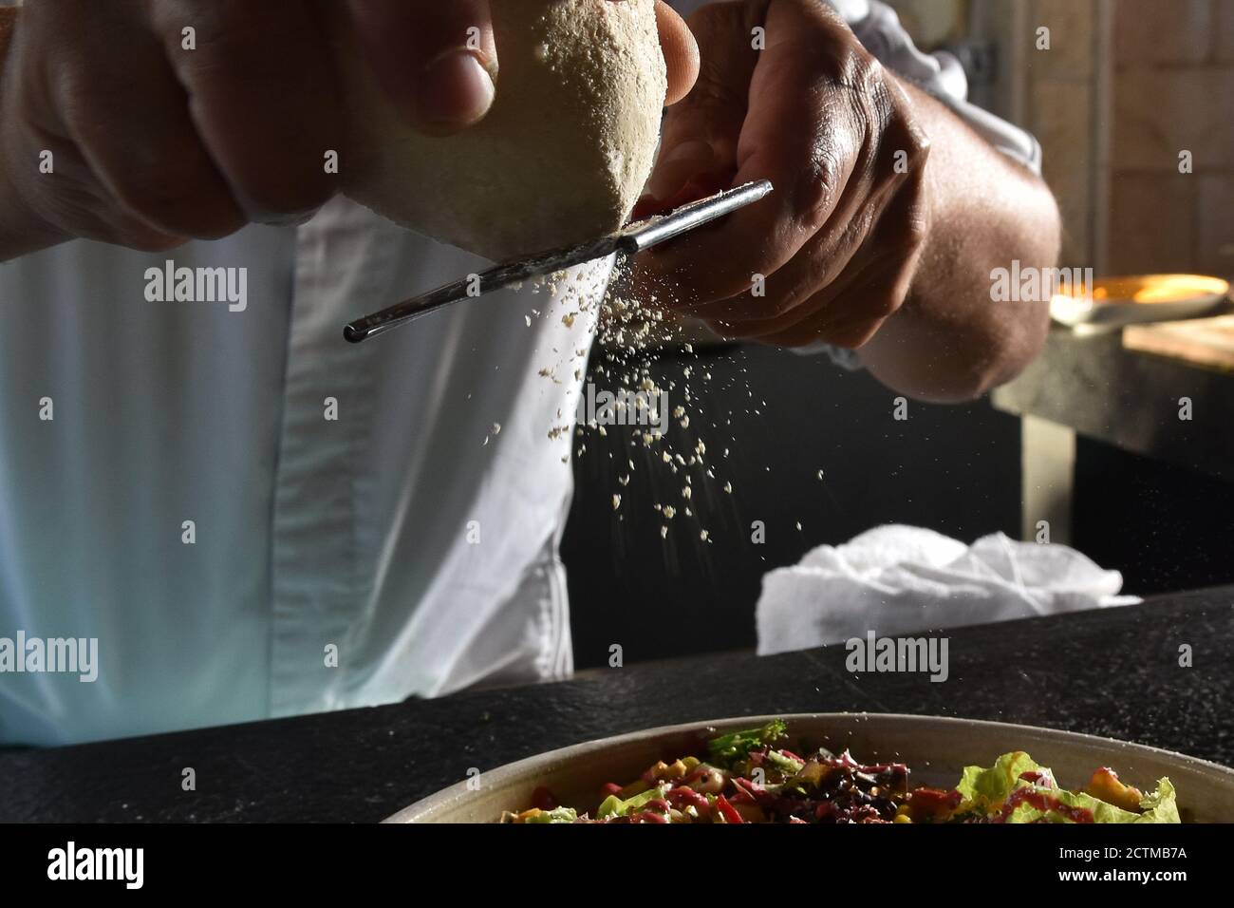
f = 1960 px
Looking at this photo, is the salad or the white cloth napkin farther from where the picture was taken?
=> the white cloth napkin
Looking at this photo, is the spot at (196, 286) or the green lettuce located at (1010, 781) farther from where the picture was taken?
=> the spot at (196, 286)
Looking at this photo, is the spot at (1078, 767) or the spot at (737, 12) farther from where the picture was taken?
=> the spot at (737, 12)
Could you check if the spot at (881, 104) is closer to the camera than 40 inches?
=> yes
